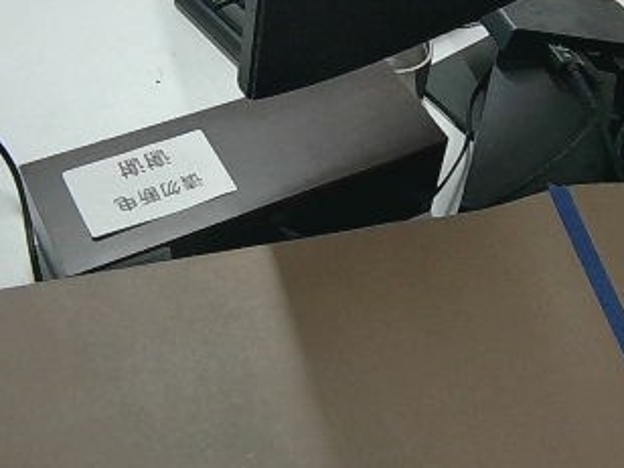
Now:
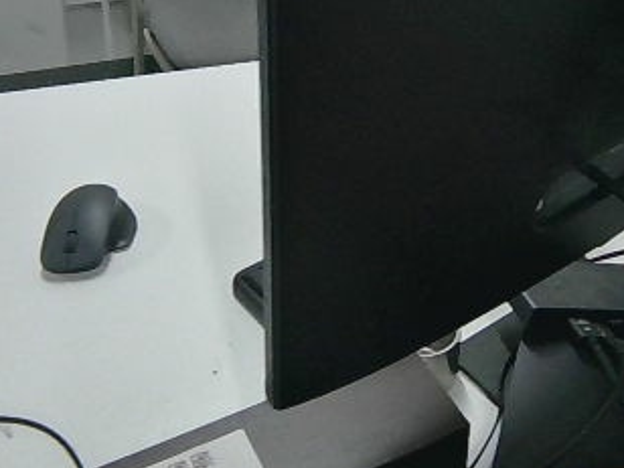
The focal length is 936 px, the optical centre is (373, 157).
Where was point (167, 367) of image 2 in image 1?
[103, 73]
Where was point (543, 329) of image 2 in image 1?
[521, 53]
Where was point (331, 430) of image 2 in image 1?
[298, 136]
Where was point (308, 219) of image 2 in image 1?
out of view
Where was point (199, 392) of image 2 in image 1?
[141, 100]
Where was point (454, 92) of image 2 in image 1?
out of view
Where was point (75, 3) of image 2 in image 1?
out of view
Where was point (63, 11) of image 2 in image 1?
out of view
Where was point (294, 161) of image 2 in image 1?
out of view
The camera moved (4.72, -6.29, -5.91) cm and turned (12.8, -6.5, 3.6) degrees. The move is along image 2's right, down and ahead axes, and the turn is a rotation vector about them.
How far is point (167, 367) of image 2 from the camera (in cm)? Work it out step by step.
Same point in image 1: (103, 73)
Lens distortion: small
Without the rotation = (103, 73) rotated by (-12.8, 6.5, -3.6) degrees = (216, 296)
Disparity in y = 296 − 367 = -71 px
Pixels from centre = 296 − 157 = 139 px
Depth = (focal length × move down − pixels from centre × move ahead) ÷ disparity = (936 × (-6.29) − 139 × (-5.91)) ÷ (-71) = (-5887.44 − (-821.49)) ÷ (-71) = -5065.95 ÷ (-71) = 71.4 cm
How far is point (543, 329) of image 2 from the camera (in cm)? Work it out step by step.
Same point in image 1: (521, 53)
Lens distortion: small
Without the rotation = (521, 53) rotated by (-12.8, 6.5, -3.6) degrees = (632, 250)
Disparity in x = 632 − 543 = 89 px
Pixels from centre = 632 − 373 = 259 px
Depth = (focal length × move right − pixels from centre × move ahead) ÷ disparity = (936 × 4.72 − 259 × (-5.91)) ÷ 89 = (4417.92 − (-1530.69)) ÷ 89 = 5948.61 ÷ 89 = 66.8 cm
